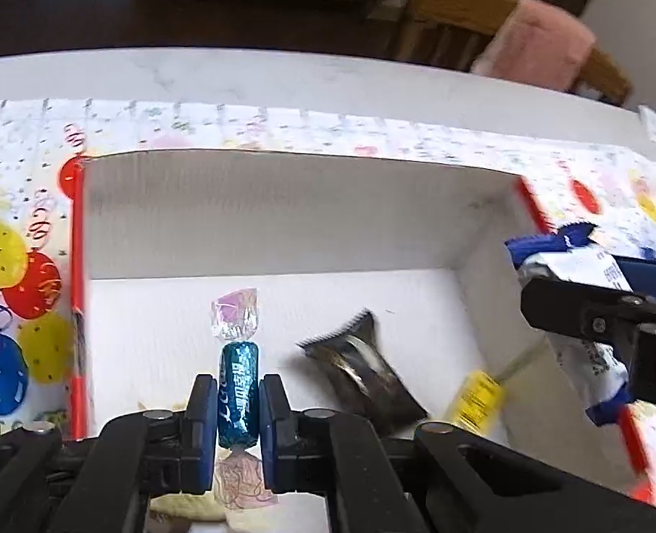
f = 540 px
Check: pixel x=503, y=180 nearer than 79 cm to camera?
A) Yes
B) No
A) Yes
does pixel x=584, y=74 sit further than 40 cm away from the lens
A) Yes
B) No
A) Yes
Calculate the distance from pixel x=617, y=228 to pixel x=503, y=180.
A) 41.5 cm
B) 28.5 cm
B) 28.5 cm
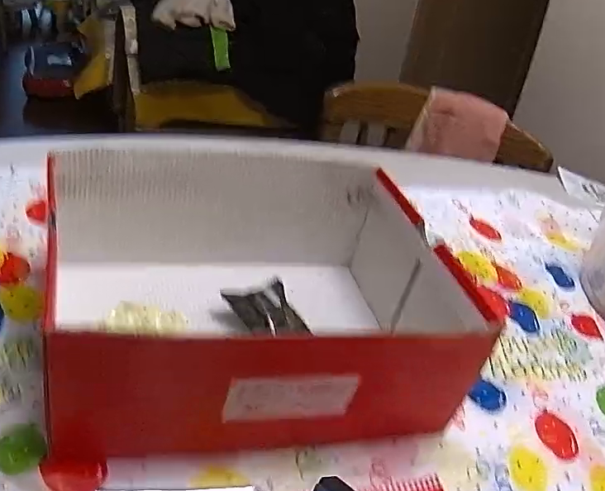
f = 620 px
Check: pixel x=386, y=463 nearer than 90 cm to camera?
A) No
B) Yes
B) Yes
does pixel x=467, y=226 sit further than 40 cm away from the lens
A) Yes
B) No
A) Yes
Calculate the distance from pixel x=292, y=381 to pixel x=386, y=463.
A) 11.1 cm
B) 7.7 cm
A) 11.1 cm
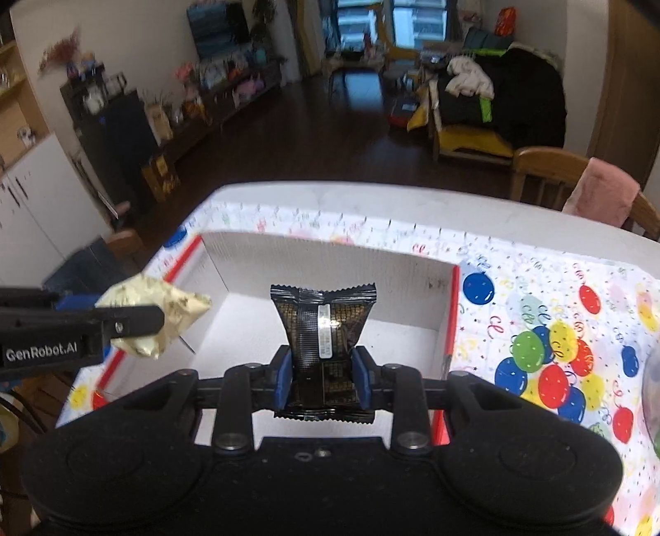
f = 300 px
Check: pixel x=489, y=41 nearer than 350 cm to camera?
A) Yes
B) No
A) Yes
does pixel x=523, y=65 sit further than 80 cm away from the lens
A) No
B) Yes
B) Yes
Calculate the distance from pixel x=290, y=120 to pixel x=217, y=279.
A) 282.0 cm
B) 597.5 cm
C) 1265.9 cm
A) 282.0 cm
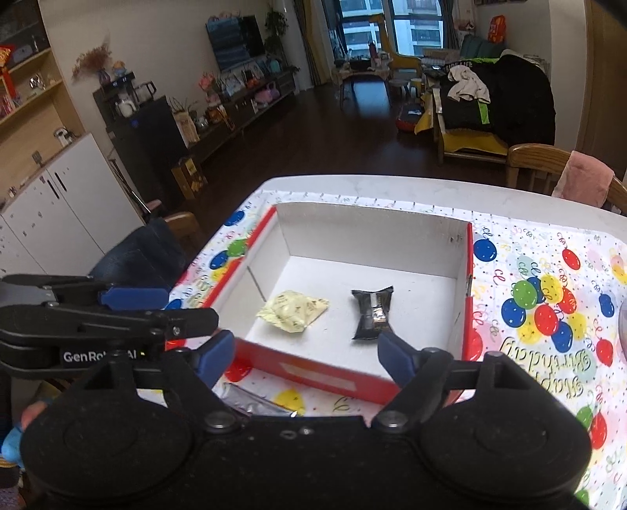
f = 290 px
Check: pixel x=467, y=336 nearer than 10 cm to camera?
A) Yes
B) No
B) No
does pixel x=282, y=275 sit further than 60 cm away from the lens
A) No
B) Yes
A) No
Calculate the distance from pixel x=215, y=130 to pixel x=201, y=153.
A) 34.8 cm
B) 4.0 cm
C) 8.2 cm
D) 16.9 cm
A) 34.8 cm
